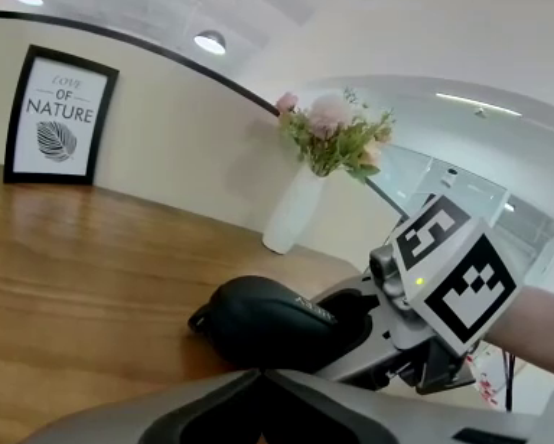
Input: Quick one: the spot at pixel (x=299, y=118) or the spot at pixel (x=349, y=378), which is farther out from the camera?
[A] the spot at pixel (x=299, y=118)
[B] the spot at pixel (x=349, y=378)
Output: A
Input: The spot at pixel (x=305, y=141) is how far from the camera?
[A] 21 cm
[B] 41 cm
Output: B
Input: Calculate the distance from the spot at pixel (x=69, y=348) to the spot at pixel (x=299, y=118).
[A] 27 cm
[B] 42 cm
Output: B
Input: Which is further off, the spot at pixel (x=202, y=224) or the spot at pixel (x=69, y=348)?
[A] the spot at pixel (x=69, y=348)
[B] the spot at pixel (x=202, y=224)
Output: B
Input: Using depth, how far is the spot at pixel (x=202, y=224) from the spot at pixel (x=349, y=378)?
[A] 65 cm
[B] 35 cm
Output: B
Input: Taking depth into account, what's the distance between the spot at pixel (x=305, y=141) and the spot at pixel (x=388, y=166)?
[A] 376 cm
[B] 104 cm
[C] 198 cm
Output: A
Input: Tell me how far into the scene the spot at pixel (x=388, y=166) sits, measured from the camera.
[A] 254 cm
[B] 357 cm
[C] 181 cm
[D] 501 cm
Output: B
